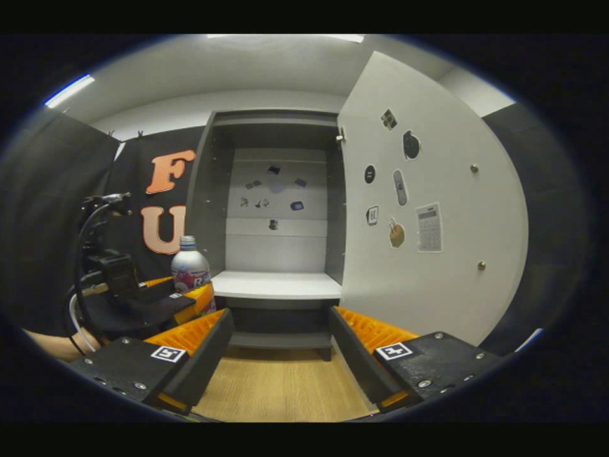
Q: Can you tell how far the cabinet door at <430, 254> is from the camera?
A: The camera is 18.4 centimeters from the cabinet door at <430, 254>.
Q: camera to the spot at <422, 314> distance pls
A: I'd estimate 17.7 centimeters.
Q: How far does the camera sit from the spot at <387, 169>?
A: Its depth is about 28.1 centimeters.
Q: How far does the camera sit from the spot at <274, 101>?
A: That's 132.7 centimeters.
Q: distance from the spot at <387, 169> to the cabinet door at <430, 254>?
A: It's about 16.4 centimeters.
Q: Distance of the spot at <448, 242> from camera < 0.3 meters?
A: Yes
